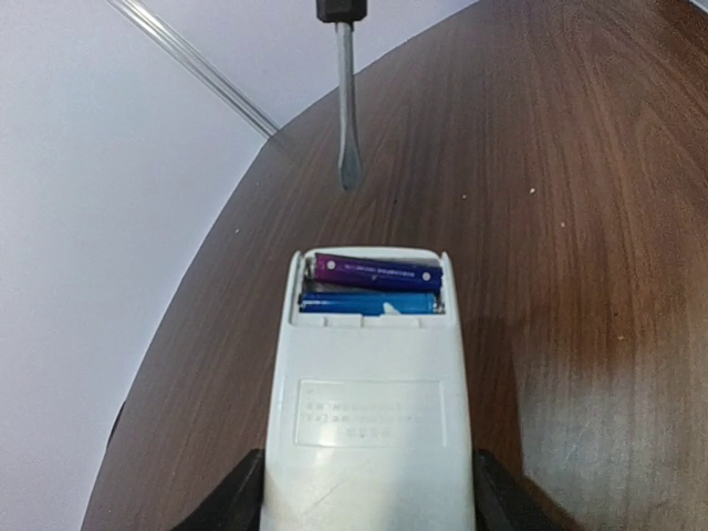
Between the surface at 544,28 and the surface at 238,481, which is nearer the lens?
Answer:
the surface at 238,481
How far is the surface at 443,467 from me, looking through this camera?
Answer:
about 0.081 meters
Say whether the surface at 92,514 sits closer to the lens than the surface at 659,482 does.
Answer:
no
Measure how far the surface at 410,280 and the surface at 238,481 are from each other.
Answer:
about 0.078 meters
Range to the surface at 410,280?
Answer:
about 0.118 meters
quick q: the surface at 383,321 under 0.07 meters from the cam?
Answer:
no
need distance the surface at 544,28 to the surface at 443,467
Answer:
about 0.341 meters
